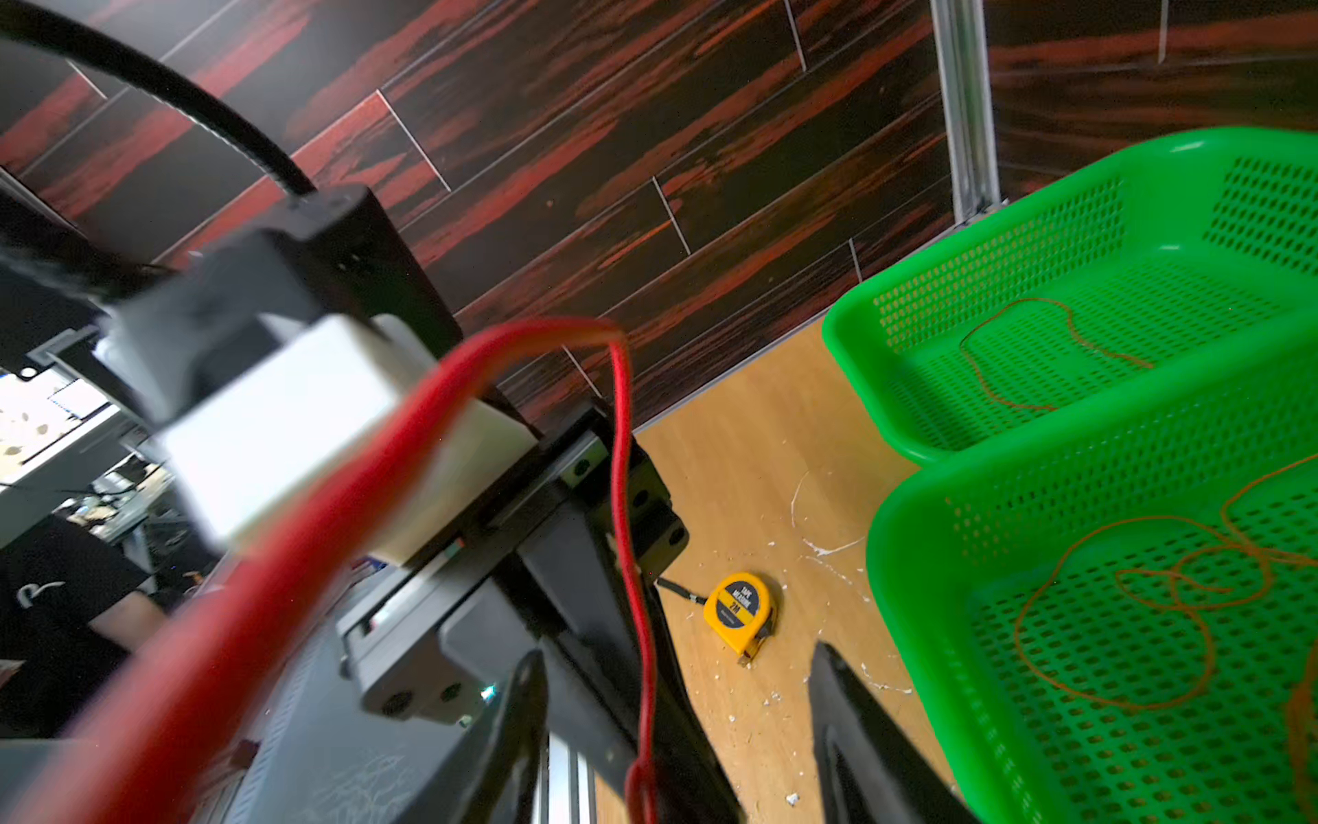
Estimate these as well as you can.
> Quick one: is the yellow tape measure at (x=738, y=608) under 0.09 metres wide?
yes
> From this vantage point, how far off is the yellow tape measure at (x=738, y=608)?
40.5 centimetres
